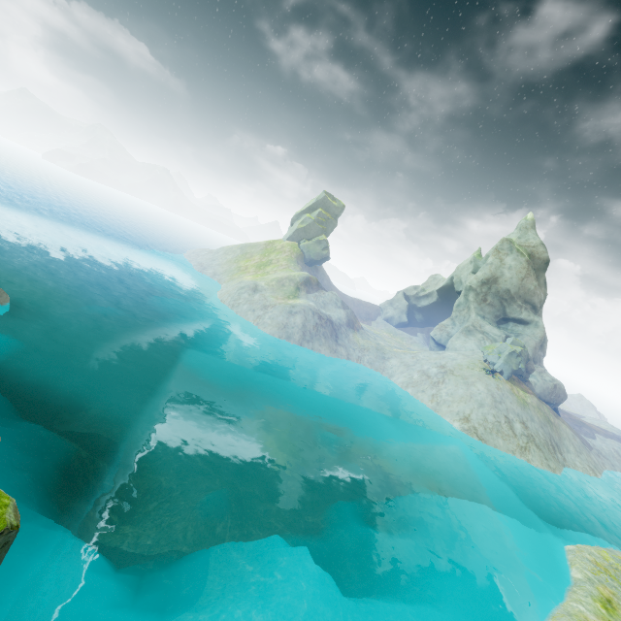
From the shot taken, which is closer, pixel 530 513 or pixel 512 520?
pixel 512 520

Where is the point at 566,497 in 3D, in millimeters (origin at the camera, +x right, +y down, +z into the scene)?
(26453, 19325, 32125)

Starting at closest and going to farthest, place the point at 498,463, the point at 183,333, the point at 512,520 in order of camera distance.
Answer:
the point at 512,520 < the point at 498,463 < the point at 183,333

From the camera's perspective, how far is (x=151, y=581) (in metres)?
12.0

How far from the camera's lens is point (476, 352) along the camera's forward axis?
149ft

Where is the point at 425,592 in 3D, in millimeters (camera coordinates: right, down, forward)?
(5332, 13071, 14398)

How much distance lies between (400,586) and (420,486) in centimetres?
1425

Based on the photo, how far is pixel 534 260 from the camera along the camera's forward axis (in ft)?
172

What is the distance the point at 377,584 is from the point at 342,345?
98.5 feet

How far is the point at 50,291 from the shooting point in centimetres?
4234

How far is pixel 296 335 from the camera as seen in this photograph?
40.2 metres

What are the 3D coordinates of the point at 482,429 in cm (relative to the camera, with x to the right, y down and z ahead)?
(1928, 1330, 3475)

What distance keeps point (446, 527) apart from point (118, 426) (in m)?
24.2

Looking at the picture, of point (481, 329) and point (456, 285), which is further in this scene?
point (456, 285)

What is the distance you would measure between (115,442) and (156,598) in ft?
42.8

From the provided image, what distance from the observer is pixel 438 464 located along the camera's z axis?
31.1m

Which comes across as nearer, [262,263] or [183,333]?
[183,333]

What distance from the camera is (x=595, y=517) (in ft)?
105

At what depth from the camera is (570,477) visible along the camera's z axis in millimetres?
35688

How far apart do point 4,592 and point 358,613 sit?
11089mm

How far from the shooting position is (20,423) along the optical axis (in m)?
16.1

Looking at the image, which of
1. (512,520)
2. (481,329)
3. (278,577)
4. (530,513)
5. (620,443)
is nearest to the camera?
(278,577)

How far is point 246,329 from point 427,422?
24.2m
